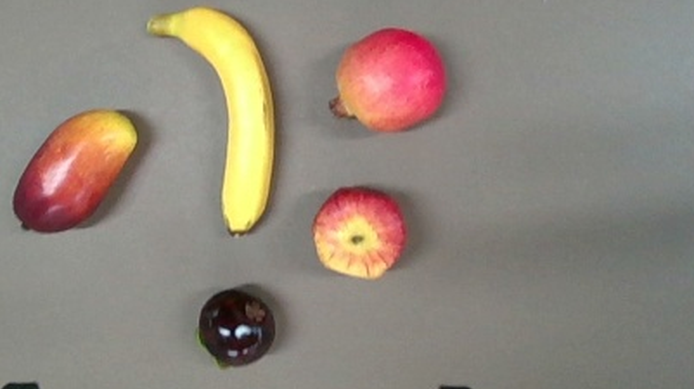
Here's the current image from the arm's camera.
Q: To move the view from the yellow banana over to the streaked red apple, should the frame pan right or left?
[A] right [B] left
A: [A] right
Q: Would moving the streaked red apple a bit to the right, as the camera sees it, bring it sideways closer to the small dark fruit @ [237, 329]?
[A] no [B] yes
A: [A] no
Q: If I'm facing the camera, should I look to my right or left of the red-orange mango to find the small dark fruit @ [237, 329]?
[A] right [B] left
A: [B] left
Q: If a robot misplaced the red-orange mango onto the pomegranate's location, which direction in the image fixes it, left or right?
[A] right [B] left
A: [B] left
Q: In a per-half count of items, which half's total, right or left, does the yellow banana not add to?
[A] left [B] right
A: [B] right
